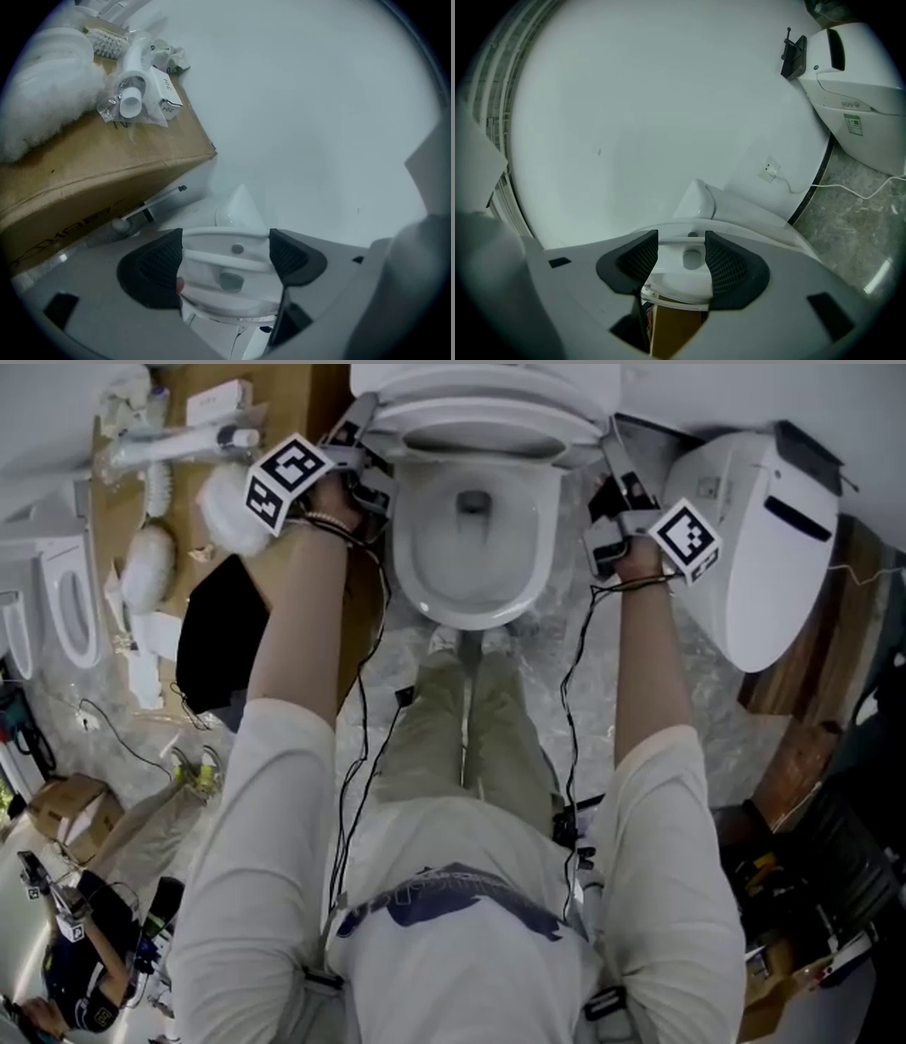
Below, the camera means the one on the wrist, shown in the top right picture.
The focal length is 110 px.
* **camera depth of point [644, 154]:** 34.6 cm
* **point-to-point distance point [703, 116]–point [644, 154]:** 23.3 cm
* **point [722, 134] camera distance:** 32.3 cm
